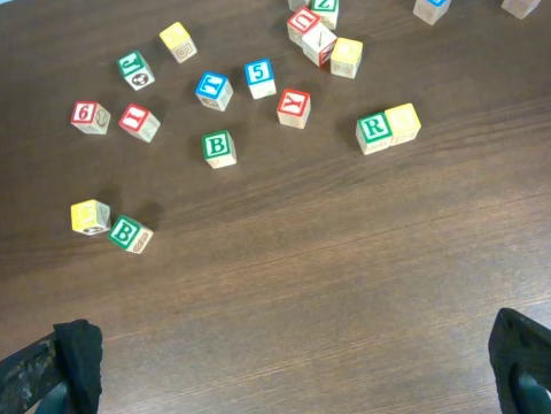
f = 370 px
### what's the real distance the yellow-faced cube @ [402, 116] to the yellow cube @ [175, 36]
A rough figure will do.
0.30 m or so.

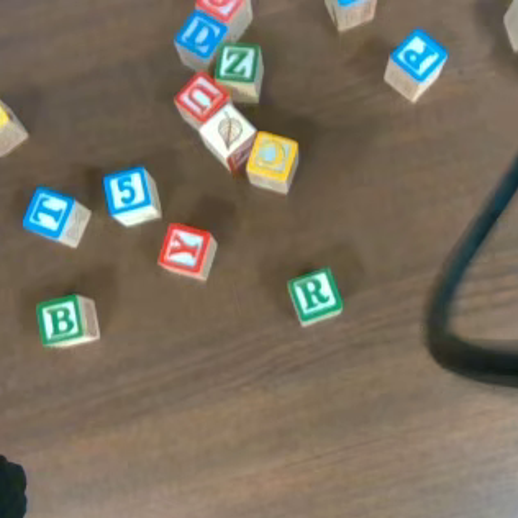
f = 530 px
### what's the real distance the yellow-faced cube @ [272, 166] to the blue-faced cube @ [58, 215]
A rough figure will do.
0.15 m or so.

